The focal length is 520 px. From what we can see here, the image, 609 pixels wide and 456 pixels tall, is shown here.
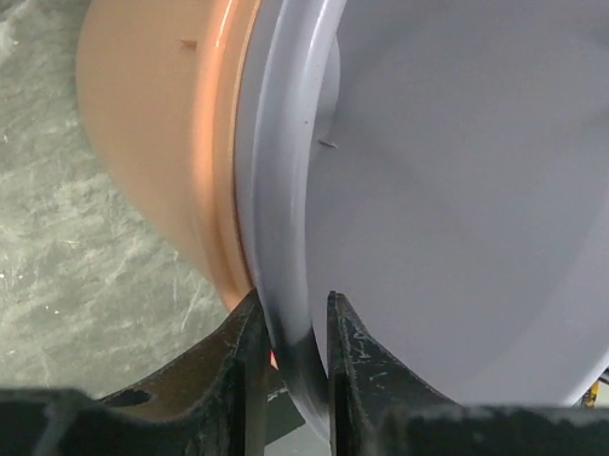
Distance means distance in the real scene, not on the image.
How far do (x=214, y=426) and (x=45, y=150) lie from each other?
13.09 inches

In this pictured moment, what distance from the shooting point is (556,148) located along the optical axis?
10.44 inches

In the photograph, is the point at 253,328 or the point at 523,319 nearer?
the point at 253,328

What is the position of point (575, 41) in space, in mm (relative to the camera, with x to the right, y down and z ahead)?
(130, -89, 245)

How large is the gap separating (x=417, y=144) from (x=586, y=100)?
0.087 meters

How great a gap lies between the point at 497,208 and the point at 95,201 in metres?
0.266

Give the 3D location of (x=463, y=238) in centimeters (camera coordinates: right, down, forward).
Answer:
(8.3, 0.6, 26.9)

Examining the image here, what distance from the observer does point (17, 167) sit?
33.8 centimetres

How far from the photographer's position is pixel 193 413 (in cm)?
6.6

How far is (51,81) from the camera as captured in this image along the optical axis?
1.106ft

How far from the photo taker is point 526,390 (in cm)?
23.1

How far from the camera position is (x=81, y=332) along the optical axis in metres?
0.386

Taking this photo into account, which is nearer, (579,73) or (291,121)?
(291,121)

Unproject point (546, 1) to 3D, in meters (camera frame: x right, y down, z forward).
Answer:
(0.114, -0.106, 0.241)

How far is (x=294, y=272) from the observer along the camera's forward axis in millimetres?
125

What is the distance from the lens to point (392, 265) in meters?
0.251

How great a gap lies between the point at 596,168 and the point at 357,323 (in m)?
0.208

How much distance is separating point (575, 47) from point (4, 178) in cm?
33.6

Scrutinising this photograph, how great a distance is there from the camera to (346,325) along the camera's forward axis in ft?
0.364

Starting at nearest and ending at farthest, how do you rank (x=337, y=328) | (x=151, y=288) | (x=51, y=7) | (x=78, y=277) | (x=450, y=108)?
(x=337, y=328) < (x=450, y=108) < (x=51, y=7) < (x=78, y=277) < (x=151, y=288)

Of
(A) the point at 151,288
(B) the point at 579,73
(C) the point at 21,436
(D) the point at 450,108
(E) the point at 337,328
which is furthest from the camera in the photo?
(A) the point at 151,288

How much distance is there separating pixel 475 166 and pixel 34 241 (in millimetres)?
285

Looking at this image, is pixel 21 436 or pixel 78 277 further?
pixel 78 277
